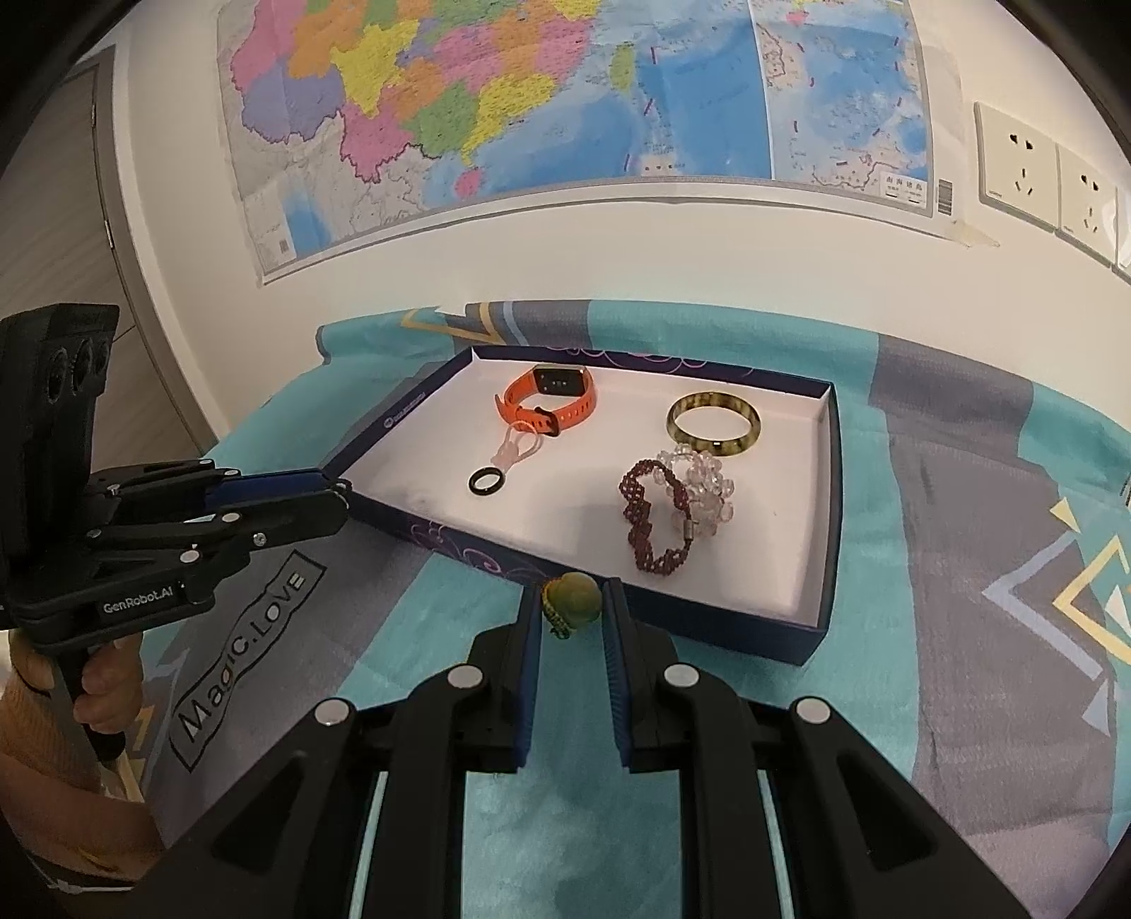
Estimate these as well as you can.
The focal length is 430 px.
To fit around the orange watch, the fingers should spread 6.9 cm.
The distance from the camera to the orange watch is 32.3 cm.
